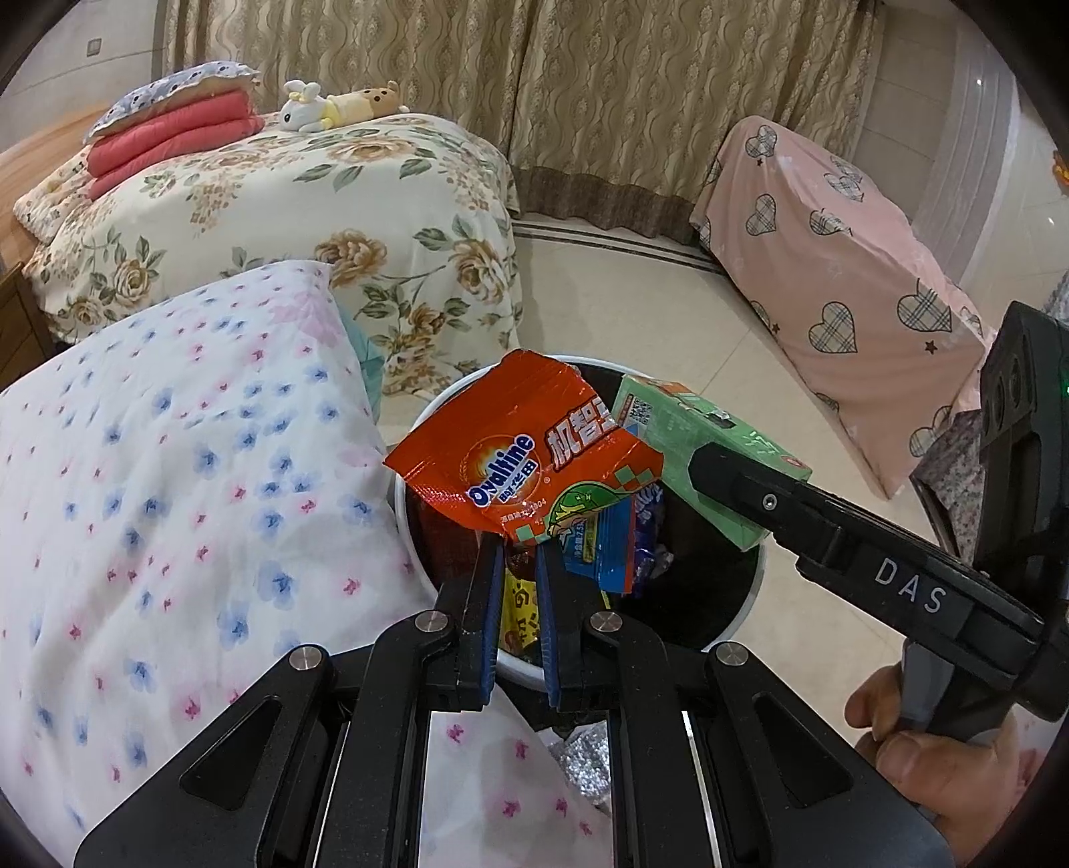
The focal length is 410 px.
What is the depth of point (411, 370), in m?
0.838
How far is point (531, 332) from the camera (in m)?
1.074
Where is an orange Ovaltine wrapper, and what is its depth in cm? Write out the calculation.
Location: (525, 453)
Edge pixels: (464, 525), (595, 393)
Apparent size = sqrt((595 - 464)**2 + (525 - 393)**2) = 186 px
True size ~ 5.1 cm
Distance = focal length * true size / apparent size = 410 * 5.1 / 186 = 11.2 cm
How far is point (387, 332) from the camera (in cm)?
78.9
